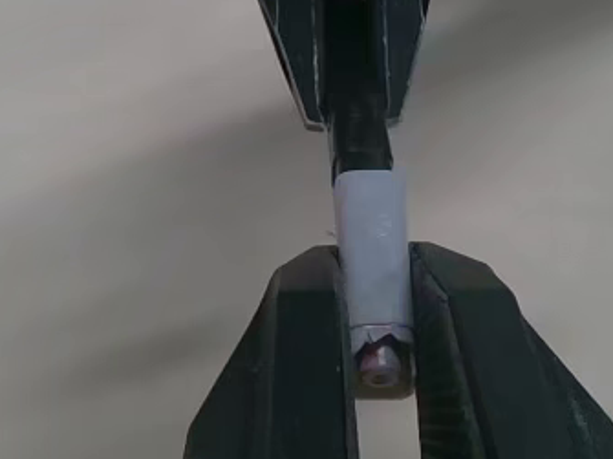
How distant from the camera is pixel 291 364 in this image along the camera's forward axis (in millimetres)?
71

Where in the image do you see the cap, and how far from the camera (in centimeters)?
(370,251), 9.4 centimeters

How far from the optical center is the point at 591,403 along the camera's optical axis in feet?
0.226

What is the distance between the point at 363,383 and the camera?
90 mm

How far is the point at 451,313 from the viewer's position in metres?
0.076

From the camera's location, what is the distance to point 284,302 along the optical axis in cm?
8.0

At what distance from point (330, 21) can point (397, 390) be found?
6.1cm

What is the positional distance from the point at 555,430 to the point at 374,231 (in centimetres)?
3.7

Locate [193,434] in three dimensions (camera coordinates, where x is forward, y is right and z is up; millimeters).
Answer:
(68, -11, -19)

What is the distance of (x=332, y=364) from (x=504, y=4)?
25.7 centimetres

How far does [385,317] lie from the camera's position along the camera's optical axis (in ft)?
0.296

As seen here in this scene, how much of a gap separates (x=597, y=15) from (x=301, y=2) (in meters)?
0.203

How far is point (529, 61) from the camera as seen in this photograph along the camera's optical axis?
0.882 feet

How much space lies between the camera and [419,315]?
86 millimetres

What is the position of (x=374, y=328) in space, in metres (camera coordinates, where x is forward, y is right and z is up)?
(0.090, 0.008, -0.012)
